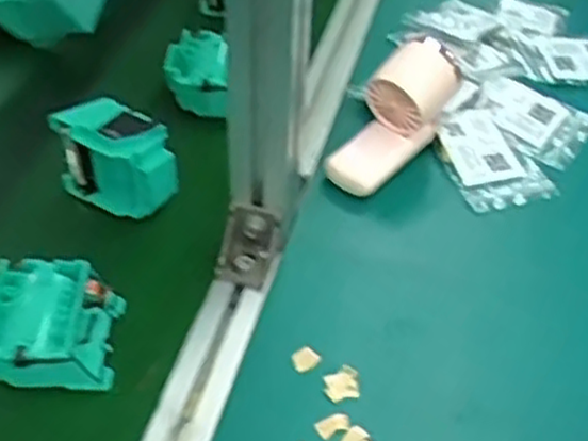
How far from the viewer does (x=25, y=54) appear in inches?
29.00

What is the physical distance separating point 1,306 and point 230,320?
0.141 metres

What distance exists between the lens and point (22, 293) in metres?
0.502

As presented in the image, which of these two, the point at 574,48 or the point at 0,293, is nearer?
the point at 0,293

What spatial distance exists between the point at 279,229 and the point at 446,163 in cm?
15.5

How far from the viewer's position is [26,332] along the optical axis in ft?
1.589

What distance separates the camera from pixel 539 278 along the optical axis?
0.613m

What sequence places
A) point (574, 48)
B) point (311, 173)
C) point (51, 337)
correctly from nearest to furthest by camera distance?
point (51, 337)
point (311, 173)
point (574, 48)

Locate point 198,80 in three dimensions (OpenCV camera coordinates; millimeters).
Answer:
(-75, -110, 641)

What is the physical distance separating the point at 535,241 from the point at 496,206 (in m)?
0.039

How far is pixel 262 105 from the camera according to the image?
19.19 inches

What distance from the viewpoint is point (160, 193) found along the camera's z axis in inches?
22.52

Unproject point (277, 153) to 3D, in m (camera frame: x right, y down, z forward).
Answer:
(-0.010, -0.042, 0.511)

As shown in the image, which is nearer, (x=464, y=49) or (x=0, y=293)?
(x=0, y=293)

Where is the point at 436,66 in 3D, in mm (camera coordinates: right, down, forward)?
(104, -113, 584)

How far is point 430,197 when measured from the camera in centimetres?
63.8

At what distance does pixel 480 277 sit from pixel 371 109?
6.28 inches

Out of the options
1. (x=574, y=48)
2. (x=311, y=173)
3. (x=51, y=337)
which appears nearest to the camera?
(x=51, y=337)

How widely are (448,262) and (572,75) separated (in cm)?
21.1

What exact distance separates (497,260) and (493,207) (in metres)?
0.044

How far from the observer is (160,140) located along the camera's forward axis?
0.554 meters

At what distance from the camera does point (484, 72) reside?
69.7cm

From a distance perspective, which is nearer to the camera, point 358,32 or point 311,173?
point 311,173
